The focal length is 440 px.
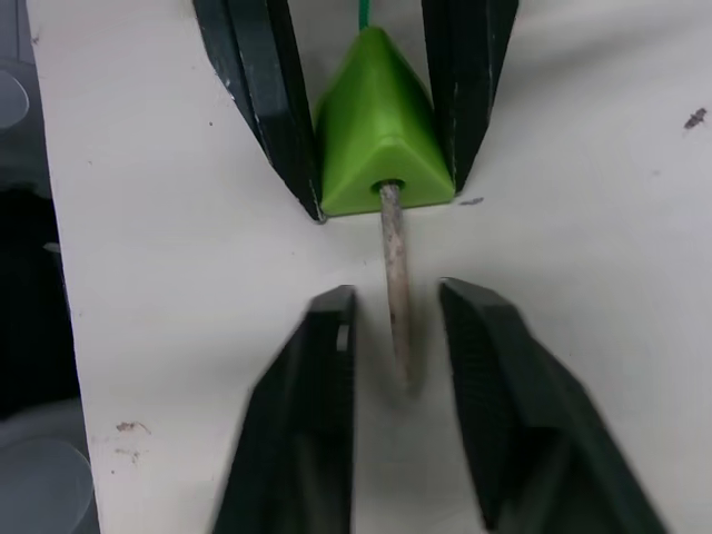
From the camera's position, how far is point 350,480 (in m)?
0.072

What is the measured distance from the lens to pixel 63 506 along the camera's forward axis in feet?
0.677

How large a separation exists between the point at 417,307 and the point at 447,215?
2.4cm

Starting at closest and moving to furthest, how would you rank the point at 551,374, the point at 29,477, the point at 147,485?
the point at 551,374
the point at 147,485
the point at 29,477

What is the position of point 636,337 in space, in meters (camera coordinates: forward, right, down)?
(0.097, 0.063, 0.017)

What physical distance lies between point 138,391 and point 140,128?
68 millimetres

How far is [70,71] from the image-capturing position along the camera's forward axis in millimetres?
122

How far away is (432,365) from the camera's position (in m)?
0.097

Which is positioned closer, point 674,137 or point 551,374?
point 551,374

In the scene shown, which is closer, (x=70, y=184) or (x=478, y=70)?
(x=478, y=70)

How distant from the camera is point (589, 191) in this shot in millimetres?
105

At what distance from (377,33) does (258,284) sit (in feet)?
0.206

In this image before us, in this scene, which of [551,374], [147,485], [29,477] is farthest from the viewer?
[29,477]

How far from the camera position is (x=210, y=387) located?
10.1cm

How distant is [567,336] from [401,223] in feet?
0.149

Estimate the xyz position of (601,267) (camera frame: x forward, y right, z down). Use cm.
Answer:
(10.1, 5.7, 0.1)

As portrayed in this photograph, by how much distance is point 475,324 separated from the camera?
0.252ft

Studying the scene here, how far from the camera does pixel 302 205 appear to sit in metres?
0.100

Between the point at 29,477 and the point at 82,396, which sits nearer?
the point at 82,396

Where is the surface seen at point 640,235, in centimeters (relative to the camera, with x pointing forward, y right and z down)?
(10.2, 6.8, -0.7)

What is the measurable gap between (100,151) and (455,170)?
0.093m

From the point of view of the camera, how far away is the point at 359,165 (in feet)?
0.287
